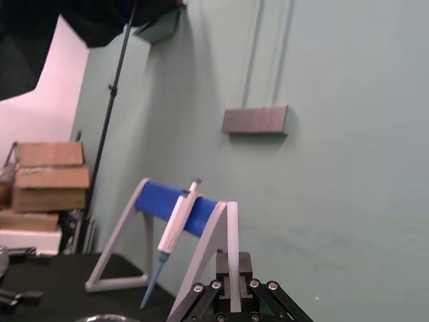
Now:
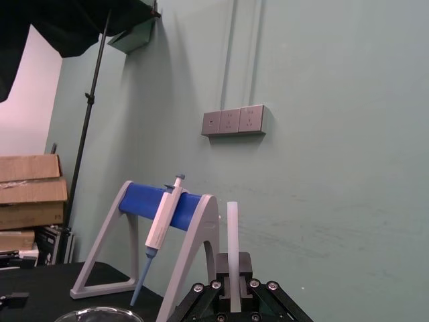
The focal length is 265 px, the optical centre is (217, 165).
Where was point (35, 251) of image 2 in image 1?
[58, 233]
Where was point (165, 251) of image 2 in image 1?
[179, 246]
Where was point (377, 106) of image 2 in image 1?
[412, 113]
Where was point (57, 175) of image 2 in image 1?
[80, 162]
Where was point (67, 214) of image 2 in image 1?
[88, 200]
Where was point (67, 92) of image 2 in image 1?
[92, 81]
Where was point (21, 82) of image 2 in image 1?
[50, 70]
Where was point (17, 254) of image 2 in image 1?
[34, 251]
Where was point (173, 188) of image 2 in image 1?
[188, 192]
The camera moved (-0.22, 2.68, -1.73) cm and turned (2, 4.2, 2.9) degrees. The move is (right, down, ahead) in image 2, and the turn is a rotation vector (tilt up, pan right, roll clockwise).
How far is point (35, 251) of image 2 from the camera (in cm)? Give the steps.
In image 1: (58, 233)
Lens distortion: small
Without the rotation = (58, 233) rotated by (-2, -4.2, -2.9) degrees = (33, 256)
Parallax in y = 256 − 251 = 5 px, too small to triangulate
Depth by eye ≈ 152.1 cm
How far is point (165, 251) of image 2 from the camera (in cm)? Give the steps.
In image 1: (179, 246)
Lens distortion: small
Without the rotation = (179, 246) rotated by (-2, -4.2, -2.9) degrees = (163, 260)
Parallax in y = 260 − 251 = 9 px, too small to triangulate
Depth by eye ≈ 107.3 cm
